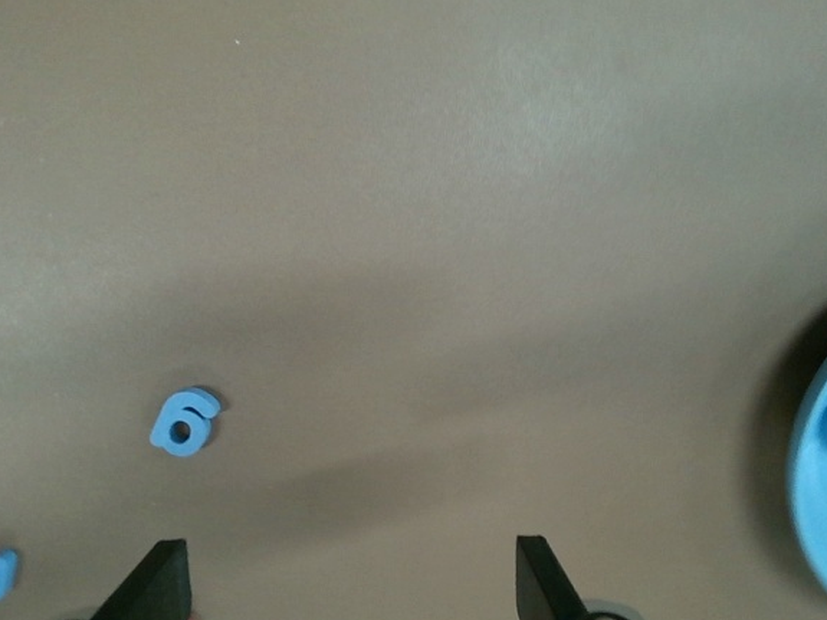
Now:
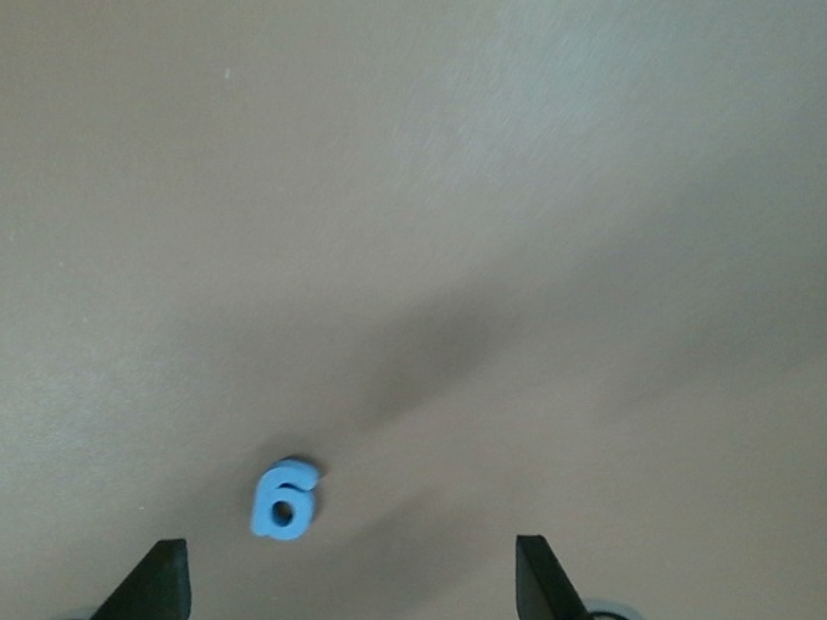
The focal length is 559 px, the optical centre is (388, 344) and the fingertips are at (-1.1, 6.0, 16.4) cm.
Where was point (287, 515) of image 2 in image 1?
[184, 434]
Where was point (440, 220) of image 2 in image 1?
[384, 224]
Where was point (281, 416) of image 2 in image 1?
[202, 349]
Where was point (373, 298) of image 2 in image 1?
[310, 272]
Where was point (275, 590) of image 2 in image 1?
[156, 496]
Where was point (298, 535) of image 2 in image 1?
[190, 454]
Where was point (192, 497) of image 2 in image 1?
[104, 397]
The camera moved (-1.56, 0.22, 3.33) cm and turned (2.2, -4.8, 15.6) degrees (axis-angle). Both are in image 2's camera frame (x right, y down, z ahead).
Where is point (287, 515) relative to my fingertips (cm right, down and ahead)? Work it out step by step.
Match in image 1: (184, 434)
Lens distortion: small
Without the rotation = (184, 434) rotated by (-2.2, 4.8, -15.6) degrees = (267, 498)
Shift in x = 267 - 287 = -20 px
Pixels from centre = 267 - 388 = -121 px
Depth = (focal length * move right - pixels from centre * move ahead) / shift = (559 * (-1.56) - (-121) * 3.33) / (-20) = (-872.04 - (-402.93)) / (-20) = -469.11 / (-20) = 23.5 cm
Right of the camera = (x - centre x) * depth / focal length = (287 - 388) * 23.5 / 559 = -4.2 cm
Down from the camera = (y - centre y) * depth / focal length = (515 - 344) * 23.5 / 559 = 7.2 cm
Offset = (right, down, depth) - fingertips = (-4.2, 7.2, 23.5) - (-1.1, 6.0, 16.4) = (-3.1, 1.2, 7.1) cm
Between the fingers? no
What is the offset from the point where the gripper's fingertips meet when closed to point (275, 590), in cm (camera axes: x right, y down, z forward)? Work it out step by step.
Match in image 1: (156, 496)
Lens distortion: small
Without the rotation = (156, 496) rotated by (-2.2, 4.8, -15.6) degrees = (257, 565)
Shift in y = 565 - 590 = -25 px
Pixels from centre = 565 - 344 = 221 px
Depth = (focal length * move down - pixels from centre * move ahead) / shift = (559 * 0.22 - 221 * 3.33) / (-25) = (122.98 - 735.93) / (-25) = -612.95 / (-25) = 24.5 cm
Right of the camera = (x - centre x) * depth / focal length = (275 - 388) * 24.5 / 559 = -5.0 cm
Down from the camera = (y - centre y) * depth / focal length = (590 - 344) * 24.5 / 559 = 10.8 cm
Offset = (right, down, depth) - fingertips = (-5.0, 10.8, 24.5) - (-1.1, 6.0, 16.4) = (-3.9, 4.8, 8.1) cm
Between the fingers? no
